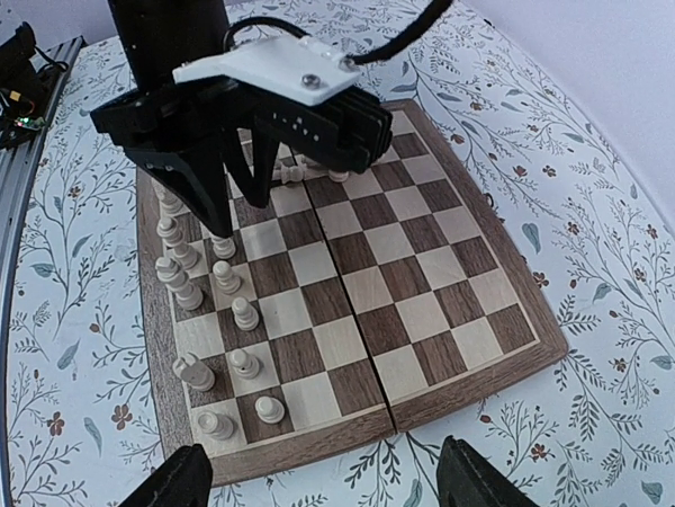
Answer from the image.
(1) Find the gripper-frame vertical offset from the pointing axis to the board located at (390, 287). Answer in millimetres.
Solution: 36 mm down
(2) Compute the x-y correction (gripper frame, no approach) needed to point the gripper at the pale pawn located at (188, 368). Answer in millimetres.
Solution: 72 mm left and 49 mm down
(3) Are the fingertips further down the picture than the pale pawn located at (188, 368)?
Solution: yes
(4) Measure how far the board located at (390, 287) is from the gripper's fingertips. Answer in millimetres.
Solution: about 179 mm
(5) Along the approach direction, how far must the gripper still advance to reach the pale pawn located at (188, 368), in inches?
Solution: about 3.8 in
